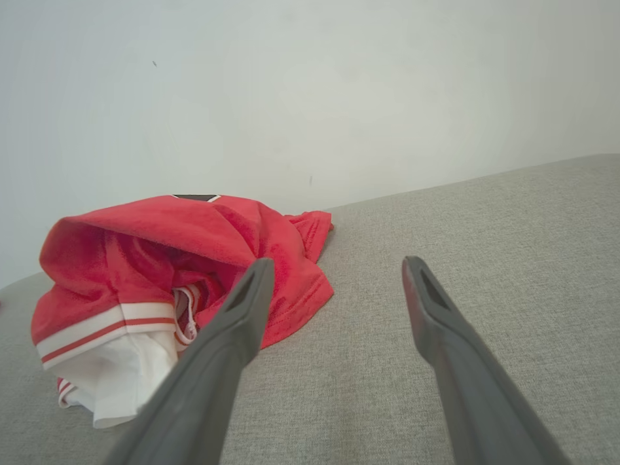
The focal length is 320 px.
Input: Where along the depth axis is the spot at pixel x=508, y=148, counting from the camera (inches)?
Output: 20.3 in
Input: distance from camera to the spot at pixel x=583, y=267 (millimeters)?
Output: 205 mm
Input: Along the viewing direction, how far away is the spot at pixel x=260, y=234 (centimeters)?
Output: 25.9 cm
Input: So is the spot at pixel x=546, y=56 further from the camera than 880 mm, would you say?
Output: no
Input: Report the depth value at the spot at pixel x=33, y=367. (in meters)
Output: 0.306 m
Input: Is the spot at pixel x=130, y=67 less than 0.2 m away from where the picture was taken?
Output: no
